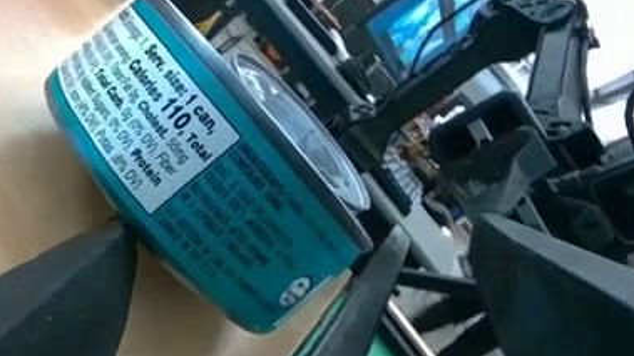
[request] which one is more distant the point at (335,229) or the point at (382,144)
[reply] the point at (382,144)
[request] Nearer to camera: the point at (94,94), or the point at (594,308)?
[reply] the point at (594,308)
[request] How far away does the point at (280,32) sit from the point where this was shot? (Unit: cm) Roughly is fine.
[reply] 111 cm
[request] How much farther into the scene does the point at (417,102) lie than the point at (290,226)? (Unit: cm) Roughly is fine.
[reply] 59 cm
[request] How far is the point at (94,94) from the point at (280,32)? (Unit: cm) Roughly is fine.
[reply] 105 cm
